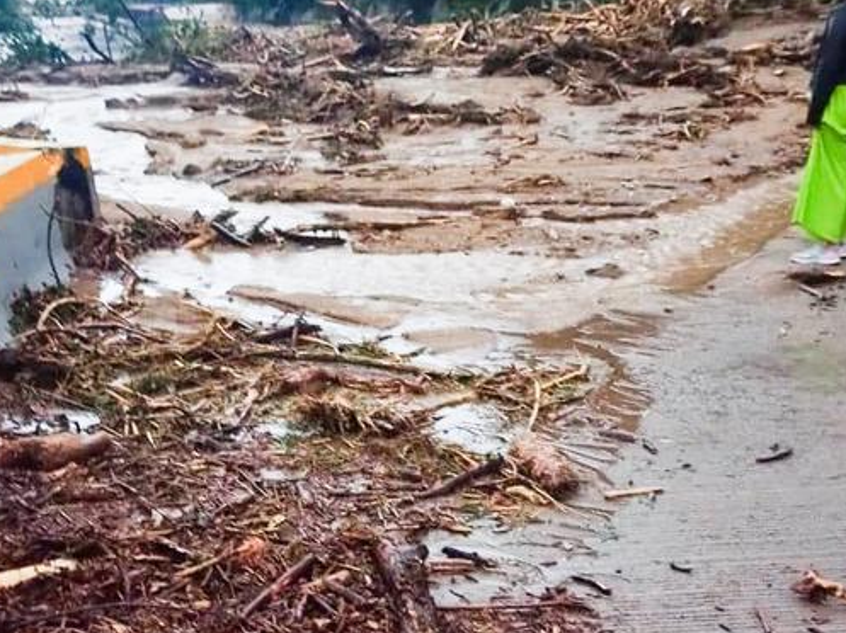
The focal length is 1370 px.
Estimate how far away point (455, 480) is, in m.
5.035
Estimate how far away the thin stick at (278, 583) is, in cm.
402.7
